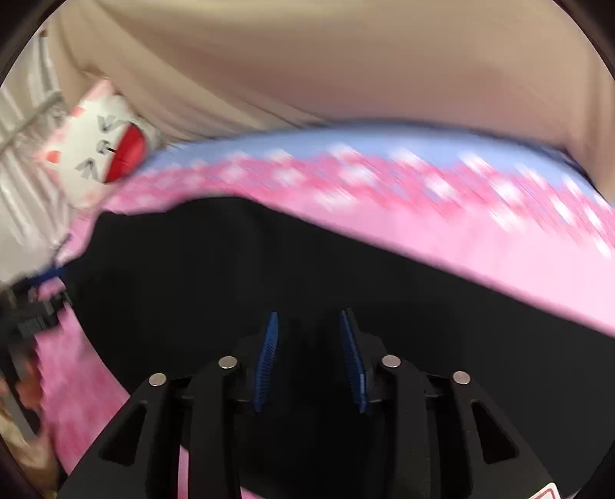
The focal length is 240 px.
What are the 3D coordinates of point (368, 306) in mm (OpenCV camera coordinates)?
(38, 31, 149)

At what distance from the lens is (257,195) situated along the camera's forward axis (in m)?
0.292

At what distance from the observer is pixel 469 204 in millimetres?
211

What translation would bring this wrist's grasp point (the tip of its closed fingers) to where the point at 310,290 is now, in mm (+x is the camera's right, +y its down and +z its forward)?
(0, -14, 36)

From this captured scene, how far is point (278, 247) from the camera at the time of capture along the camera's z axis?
0.638 feet

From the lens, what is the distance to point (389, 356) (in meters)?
0.076

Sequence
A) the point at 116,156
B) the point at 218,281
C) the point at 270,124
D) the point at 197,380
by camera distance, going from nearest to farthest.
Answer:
1. the point at 197,380
2. the point at 218,281
3. the point at 270,124
4. the point at 116,156

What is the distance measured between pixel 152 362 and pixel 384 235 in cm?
23.3

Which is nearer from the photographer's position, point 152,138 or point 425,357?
point 425,357

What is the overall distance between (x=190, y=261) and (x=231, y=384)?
0.170 meters

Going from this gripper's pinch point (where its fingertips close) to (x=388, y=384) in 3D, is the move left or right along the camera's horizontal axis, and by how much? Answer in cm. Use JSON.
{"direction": "right", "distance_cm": 2.5}

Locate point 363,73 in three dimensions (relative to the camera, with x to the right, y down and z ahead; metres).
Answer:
(0.070, -0.238, 0.235)

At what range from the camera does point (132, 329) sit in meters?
0.178

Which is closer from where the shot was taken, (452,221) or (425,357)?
(425,357)

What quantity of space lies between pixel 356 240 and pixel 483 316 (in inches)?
4.35

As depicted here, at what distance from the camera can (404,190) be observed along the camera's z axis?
0.245 metres

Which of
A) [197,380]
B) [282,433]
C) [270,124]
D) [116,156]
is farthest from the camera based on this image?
[116,156]

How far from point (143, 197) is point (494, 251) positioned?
0.581 metres

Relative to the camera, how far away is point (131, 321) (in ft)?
0.601

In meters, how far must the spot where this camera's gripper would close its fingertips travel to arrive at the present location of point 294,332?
0.026

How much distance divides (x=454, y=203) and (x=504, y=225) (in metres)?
0.062

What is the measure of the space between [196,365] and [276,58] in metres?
0.365

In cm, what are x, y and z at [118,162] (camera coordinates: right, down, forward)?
(-54.7, -27.2, 47.8)

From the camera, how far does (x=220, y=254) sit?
0.205 metres

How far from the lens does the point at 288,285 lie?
0.172 meters

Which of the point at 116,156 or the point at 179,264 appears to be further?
the point at 116,156

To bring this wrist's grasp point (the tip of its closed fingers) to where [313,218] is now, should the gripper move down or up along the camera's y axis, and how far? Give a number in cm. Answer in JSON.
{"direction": "up", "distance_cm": 7.6}
